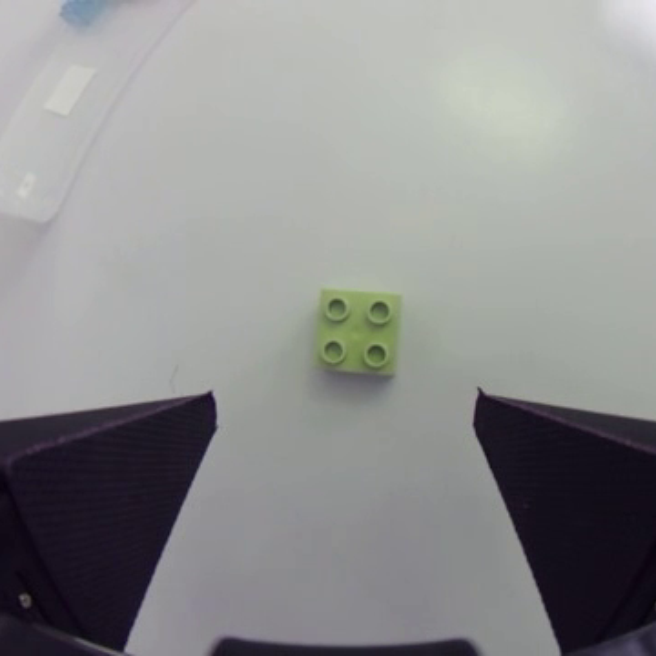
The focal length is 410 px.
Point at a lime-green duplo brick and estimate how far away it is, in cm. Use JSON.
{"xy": [358, 317], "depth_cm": 15.7}
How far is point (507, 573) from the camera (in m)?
0.152
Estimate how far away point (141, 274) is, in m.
0.196
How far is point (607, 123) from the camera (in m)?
0.167
